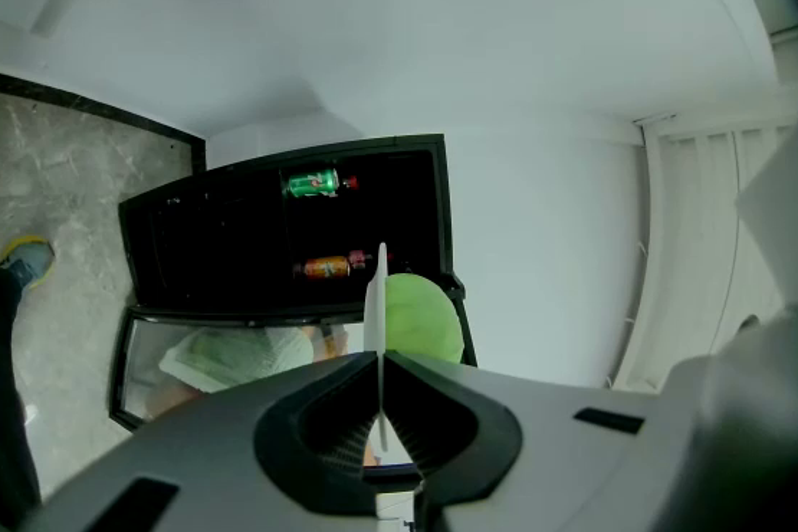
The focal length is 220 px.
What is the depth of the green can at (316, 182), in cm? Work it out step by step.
Real span ≈ 12.9 cm
Opposite edges: (287, 184), (338, 181)
Apparent span = √((338 - 287)² + (184 - 181)²) = 51 px
Depth = focal length · real span / apparent span = 220 · 12.9 / 51 = 55.6 cm
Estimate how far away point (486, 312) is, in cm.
94.3
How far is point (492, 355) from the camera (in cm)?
95.0
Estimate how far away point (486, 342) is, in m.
0.949
